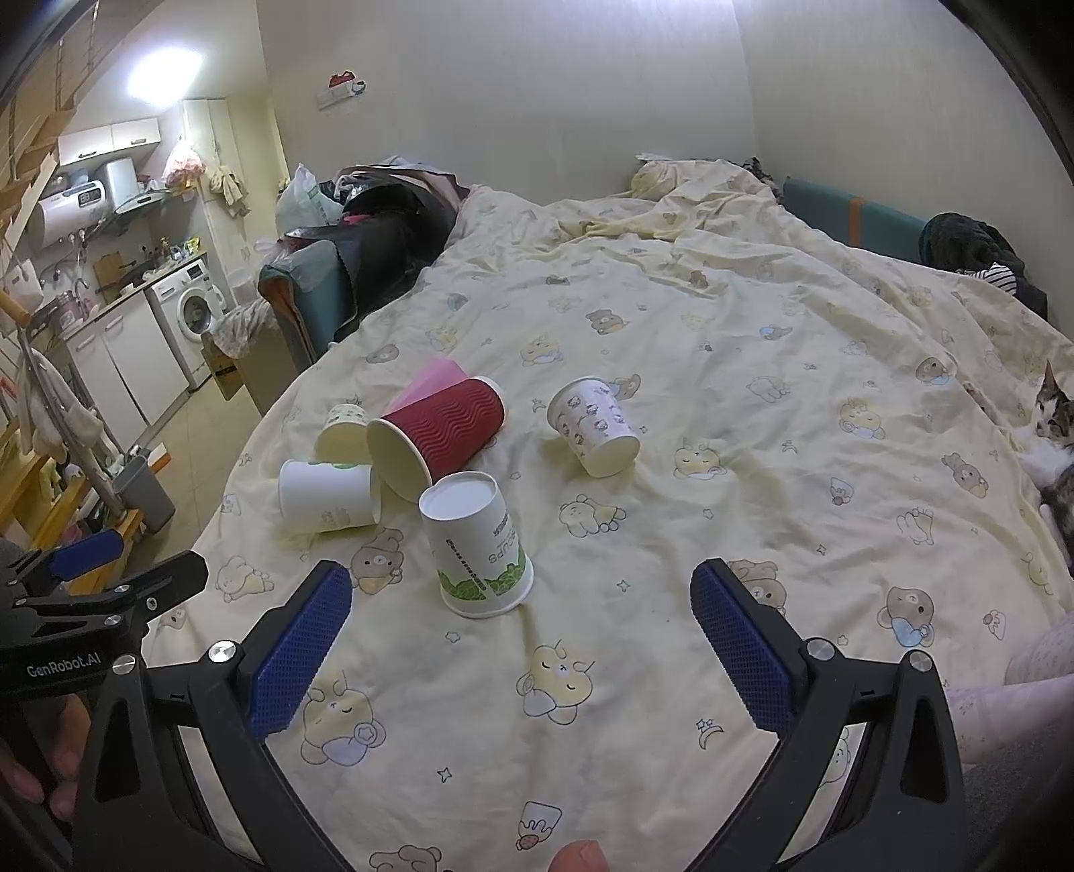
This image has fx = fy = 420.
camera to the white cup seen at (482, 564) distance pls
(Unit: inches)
9.8in

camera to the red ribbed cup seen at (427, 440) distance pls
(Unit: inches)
13.1in

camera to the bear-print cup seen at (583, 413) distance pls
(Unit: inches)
13.8in

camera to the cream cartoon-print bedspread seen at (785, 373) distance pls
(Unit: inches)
16.1in

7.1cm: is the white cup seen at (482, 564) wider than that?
No

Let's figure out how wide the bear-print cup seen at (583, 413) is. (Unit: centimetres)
5.5cm

